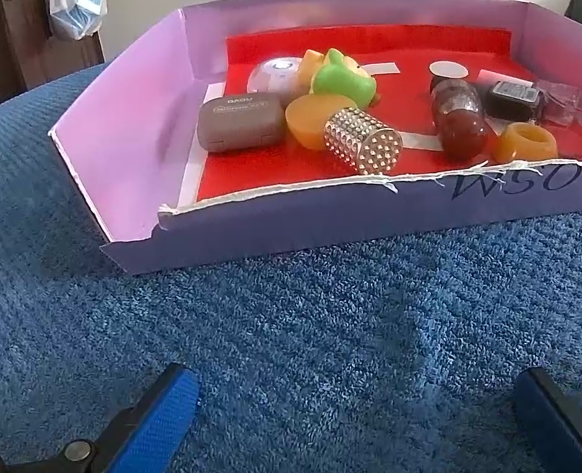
In the real scene, the dark red bottle at (459, 126) and the shallow purple box at (332, 222) are separated by 9.5 centimeters, point to point.
In the real scene, the blue textured cloth at (345, 337) and the grey case at (241, 121) are separated by 12.9 centimeters, point to point.
In the real scene, the studded silver cylinder at (363, 149) and the green toy at (343, 83) are separated by 6.2 centimeters, point to point.
In the real scene, the surface at (321, 158) and the surface at (137, 154) are separated by 9.3 centimeters, point to point.
In the real scene, the surface at (84, 434) and the surface at (143, 3) are separated by 143.7 centimeters, point to point.
In the real scene, the surface at (65, 395) and the surface at (193, 265) are separated by 7.2 centimeters, point to point.
The range from the camera to the blue textured cloth at (345, 337) is 12.0 centimeters.
